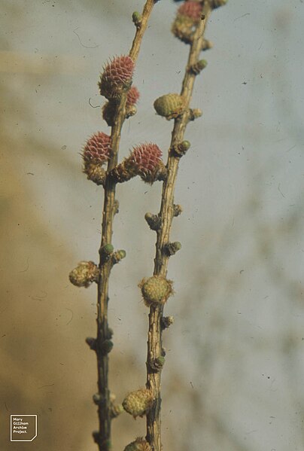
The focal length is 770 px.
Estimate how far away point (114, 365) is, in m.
0.306
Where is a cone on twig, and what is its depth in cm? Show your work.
Pixel: (141, 165)
Endpoints: (110, 175), (160, 157)
Size in pixels = √((160 - 110)² + (175 - 157)²) = 53 px
True size ≈ 1.9 cm
Distance = focal length · true size / size in pixels = 770 · 1.9 / 53 = 27.6 cm
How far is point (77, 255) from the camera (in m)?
0.309
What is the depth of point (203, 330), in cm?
31.0
